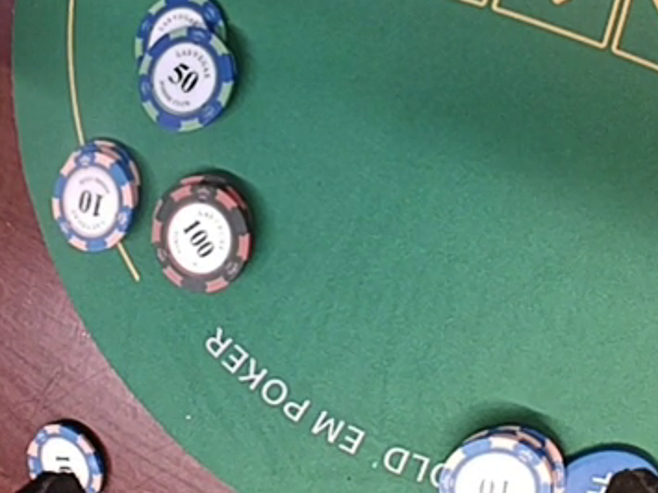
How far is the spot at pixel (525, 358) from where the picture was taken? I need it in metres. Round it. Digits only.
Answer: 0.21
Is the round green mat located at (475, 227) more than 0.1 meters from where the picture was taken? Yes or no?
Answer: yes
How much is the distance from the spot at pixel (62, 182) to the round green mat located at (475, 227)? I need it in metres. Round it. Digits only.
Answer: 0.16
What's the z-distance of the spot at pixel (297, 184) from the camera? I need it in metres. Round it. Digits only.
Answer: 0.23
